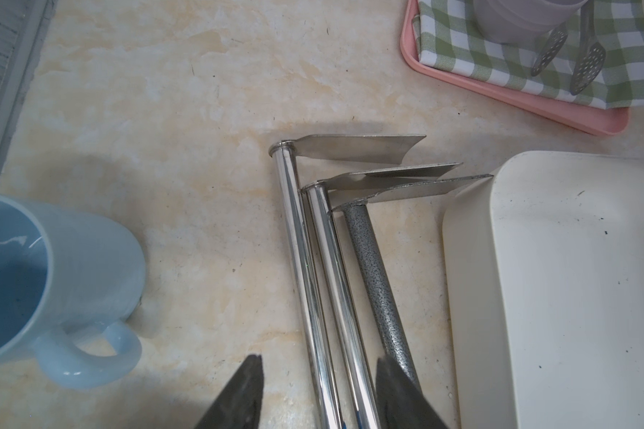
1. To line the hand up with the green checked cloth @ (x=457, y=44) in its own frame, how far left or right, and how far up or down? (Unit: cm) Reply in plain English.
You'd move 17.3 centimeters to the right and 13.2 centimeters up.
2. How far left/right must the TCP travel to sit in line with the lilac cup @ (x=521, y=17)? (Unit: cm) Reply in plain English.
I'd say 22.2 centimeters to the right.
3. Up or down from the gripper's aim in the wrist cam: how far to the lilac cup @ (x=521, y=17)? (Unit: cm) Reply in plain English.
Shift 15.0 centimeters up to line up.
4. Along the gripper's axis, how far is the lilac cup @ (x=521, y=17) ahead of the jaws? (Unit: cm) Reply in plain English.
About 25.5 centimeters along the axis.
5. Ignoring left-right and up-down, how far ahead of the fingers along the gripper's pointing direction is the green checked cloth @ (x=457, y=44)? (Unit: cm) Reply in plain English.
It's 28.0 centimeters.
